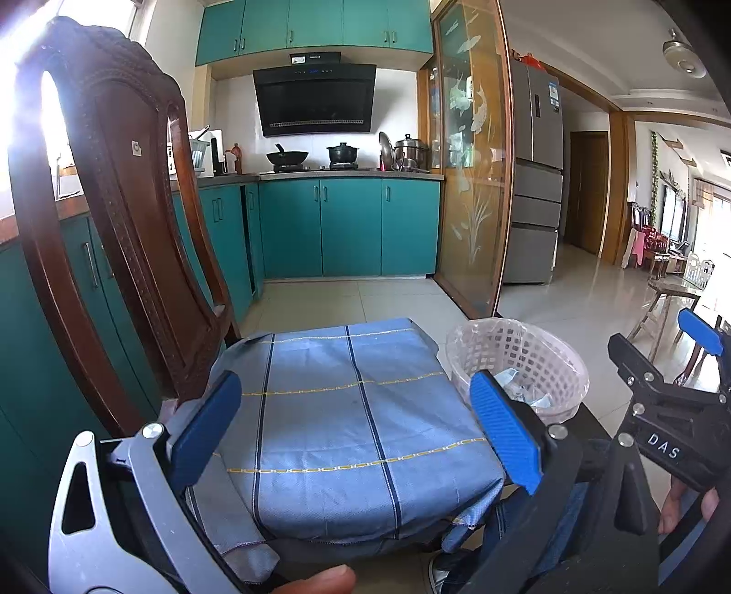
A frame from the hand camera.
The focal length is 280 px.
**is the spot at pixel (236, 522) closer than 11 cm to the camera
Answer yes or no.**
no

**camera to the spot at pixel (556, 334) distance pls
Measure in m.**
Depth: 1.367 m.

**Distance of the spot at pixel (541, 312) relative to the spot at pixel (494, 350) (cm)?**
It comes to 147.5 cm.

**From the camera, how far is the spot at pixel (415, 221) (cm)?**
I'd say 192.6 cm.

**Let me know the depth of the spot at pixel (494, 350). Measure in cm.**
Around 53.9 cm.

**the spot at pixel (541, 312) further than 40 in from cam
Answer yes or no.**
yes

